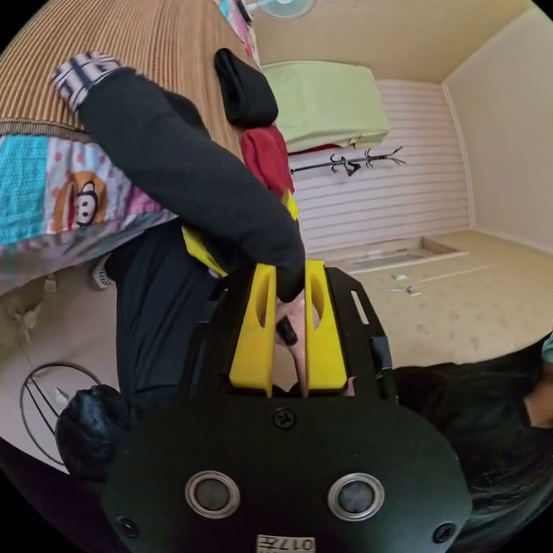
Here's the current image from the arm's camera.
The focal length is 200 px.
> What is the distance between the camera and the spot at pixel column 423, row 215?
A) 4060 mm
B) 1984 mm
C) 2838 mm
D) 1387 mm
B
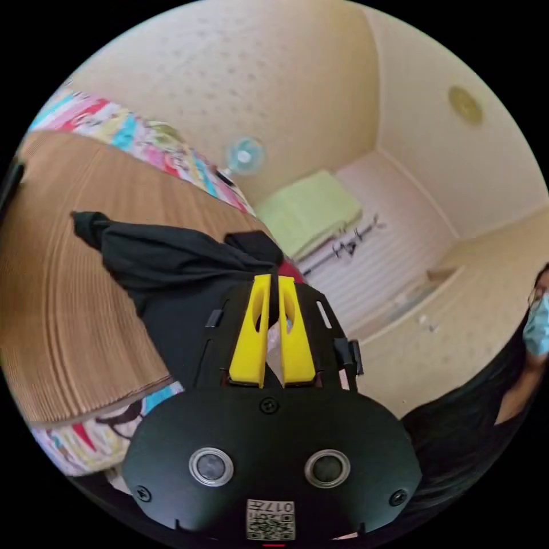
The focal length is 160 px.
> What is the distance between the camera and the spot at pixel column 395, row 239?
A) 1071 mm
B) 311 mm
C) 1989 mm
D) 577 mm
C
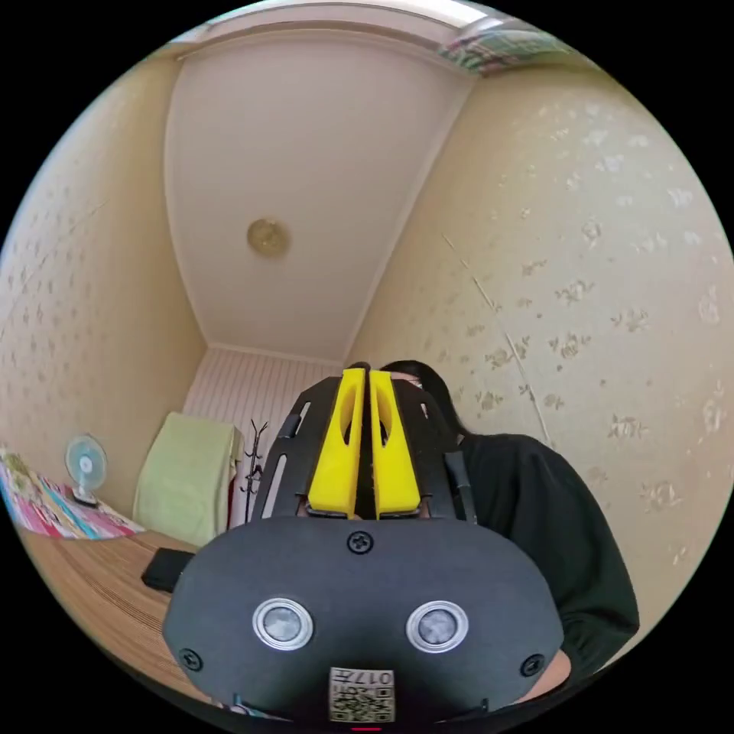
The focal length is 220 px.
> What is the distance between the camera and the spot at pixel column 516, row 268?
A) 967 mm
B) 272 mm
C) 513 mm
C
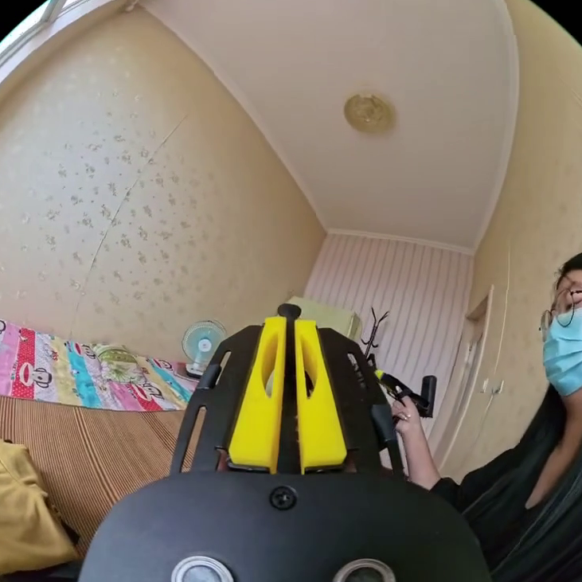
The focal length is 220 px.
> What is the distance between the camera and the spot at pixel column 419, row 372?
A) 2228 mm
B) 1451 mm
A
